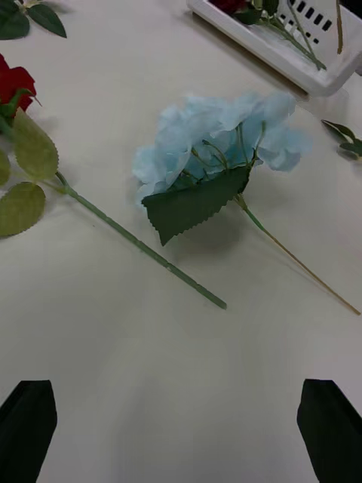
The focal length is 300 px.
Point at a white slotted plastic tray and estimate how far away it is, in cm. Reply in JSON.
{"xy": [320, 26], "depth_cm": 69.1}
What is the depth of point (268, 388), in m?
0.241
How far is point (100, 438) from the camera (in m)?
0.181
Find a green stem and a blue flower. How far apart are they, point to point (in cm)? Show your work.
Green stem: pixel (68, 190), depth ≈ 26.0 cm
Blue flower: pixel (203, 139), depth ≈ 25.5 cm
Difference across the image ≈ 12.6 cm
Depth difference = 26.0 - 25.5 = 0.5 cm
Distance = √(difference across the image² + depth difference²) = √(12.6² + 0.5²) = 12.6 cm
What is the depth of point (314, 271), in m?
0.335
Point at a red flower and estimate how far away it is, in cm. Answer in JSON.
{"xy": [23, 79], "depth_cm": 24.6}
